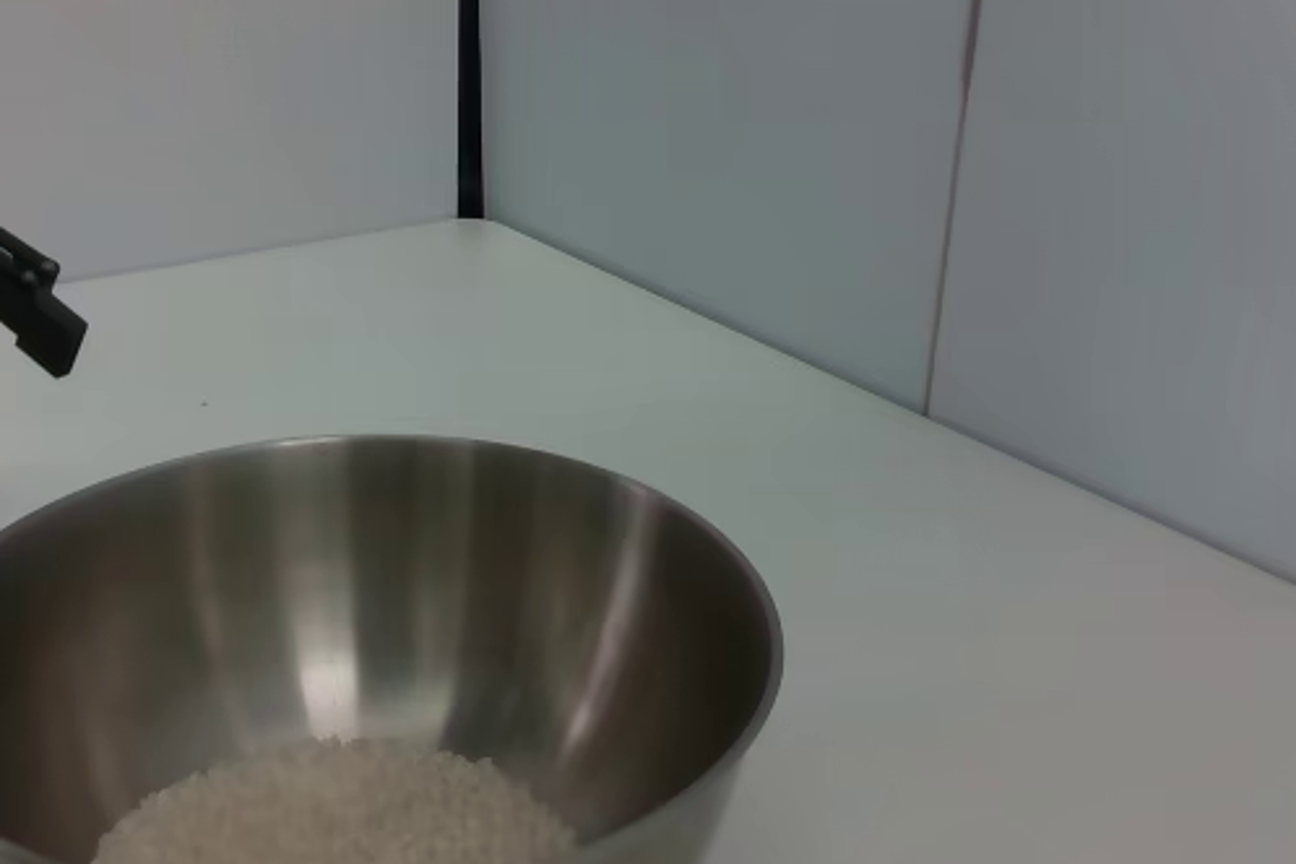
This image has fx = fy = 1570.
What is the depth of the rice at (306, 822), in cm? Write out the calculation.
Real size ≈ 12.5 cm
Opposite edges: (111, 831), (550, 811)
Size in pixels = √((550 − 111)² + (831 − 811)²) = 439 px
Distance from the camera = focal length × real size / size in pixels = 1570 × 12.5 / 439 = 44.7 cm
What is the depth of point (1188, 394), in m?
0.63
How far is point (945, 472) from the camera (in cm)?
69.4
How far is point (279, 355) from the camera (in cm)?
81.0
